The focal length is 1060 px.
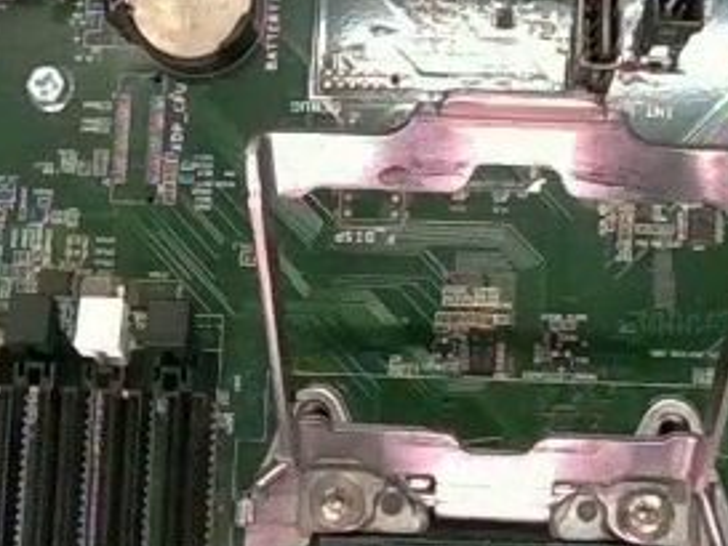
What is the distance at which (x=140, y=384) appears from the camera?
0.167m

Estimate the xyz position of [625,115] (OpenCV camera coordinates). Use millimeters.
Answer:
(42, -25, 166)

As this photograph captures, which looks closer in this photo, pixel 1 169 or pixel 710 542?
pixel 710 542

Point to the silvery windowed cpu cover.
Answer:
[516, 147]

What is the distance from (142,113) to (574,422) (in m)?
0.086

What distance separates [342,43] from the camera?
0.175 meters

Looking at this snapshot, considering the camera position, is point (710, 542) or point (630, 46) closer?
point (710, 542)

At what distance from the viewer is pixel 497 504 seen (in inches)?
6.36

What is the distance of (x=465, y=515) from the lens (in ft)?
0.532

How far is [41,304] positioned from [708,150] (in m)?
0.105

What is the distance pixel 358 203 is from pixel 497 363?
3.4cm

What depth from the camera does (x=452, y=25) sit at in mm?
174

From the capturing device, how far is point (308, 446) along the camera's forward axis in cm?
16.6

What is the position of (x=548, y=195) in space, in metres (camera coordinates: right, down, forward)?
(0.030, -0.012, 0.169)

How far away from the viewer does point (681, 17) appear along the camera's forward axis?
16.5cm

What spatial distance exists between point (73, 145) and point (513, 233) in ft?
0.241

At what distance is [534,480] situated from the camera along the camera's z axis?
0.161m
